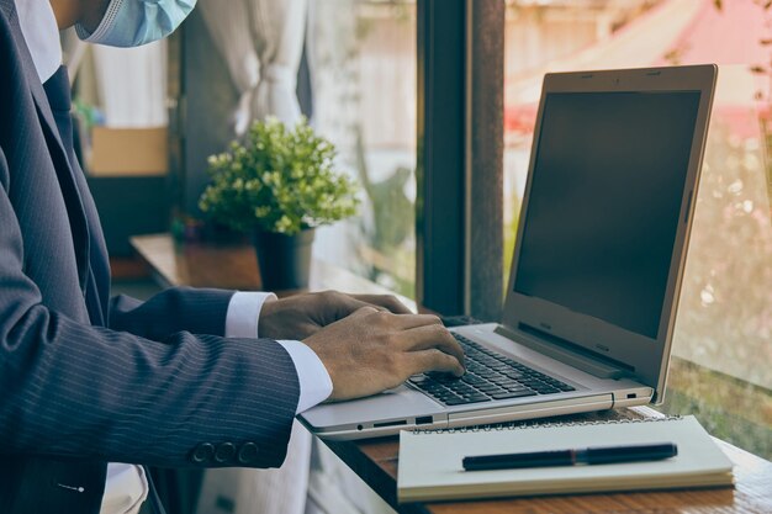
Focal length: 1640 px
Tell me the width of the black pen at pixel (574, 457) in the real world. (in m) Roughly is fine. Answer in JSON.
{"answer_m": 0.01}
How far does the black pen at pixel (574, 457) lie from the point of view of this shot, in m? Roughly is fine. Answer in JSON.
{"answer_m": 1.03}
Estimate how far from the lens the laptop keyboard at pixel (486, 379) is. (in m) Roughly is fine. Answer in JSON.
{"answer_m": 1.21}
